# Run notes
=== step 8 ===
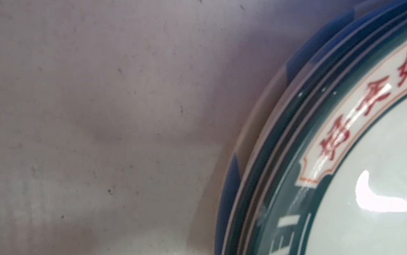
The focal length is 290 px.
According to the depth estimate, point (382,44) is 3.0 inches from the camera.
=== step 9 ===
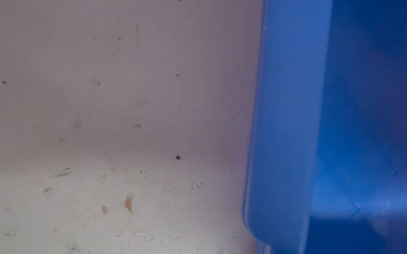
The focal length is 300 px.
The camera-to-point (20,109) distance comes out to 7.2 inches.
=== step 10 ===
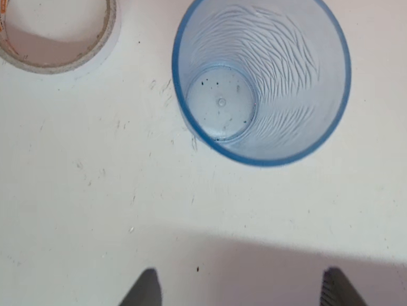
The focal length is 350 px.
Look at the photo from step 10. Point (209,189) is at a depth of 11.5 inches.
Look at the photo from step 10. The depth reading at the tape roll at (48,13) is 10.9 inches.
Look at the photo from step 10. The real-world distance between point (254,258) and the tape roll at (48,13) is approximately 9.5 inches.
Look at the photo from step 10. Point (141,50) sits 11.2 inches from the camera.
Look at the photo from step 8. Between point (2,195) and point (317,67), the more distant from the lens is point (2,195).
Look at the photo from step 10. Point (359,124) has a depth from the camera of 11.9 inches.
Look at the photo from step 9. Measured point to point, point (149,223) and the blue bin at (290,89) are 4.9 inches apart.
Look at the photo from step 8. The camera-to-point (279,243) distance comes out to 3.6 inches.
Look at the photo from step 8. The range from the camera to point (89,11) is 4.0 inches.
